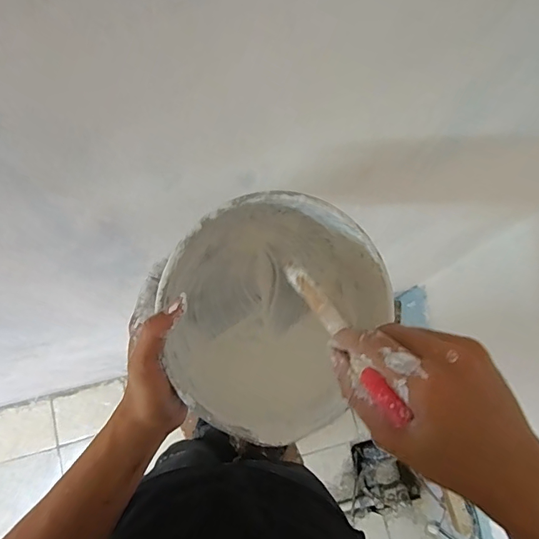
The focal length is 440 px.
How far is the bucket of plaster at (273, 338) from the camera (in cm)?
36.4
